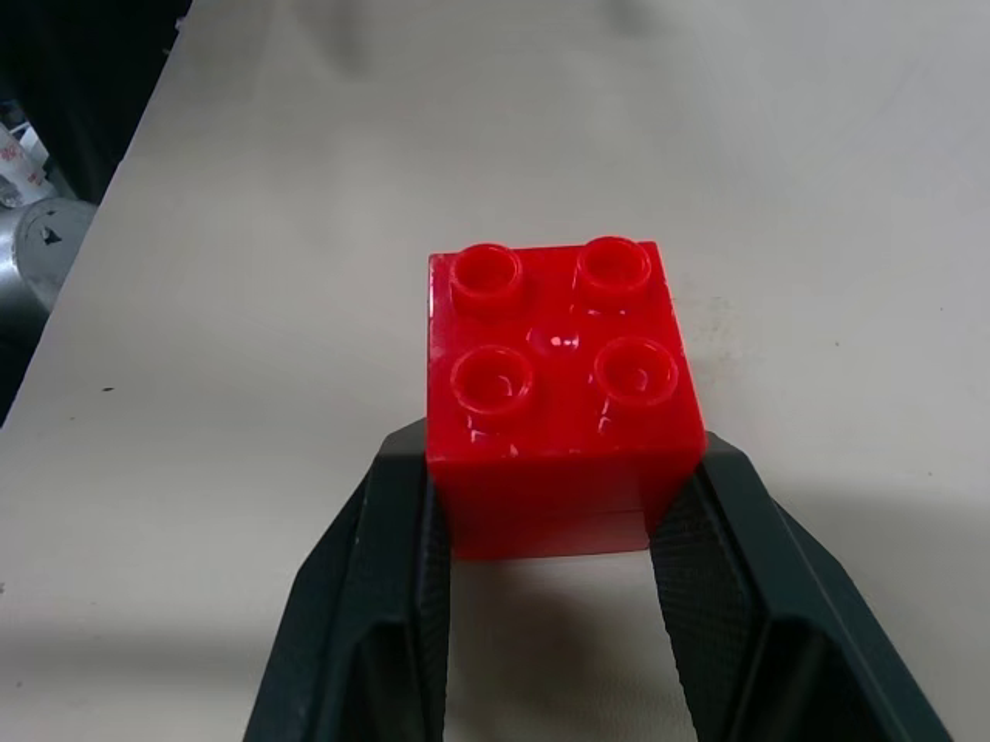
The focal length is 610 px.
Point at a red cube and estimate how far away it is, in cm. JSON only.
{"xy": [565, 428], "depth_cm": 7.0}
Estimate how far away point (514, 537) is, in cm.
8.5
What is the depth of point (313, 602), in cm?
6.1
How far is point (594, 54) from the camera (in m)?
0.16
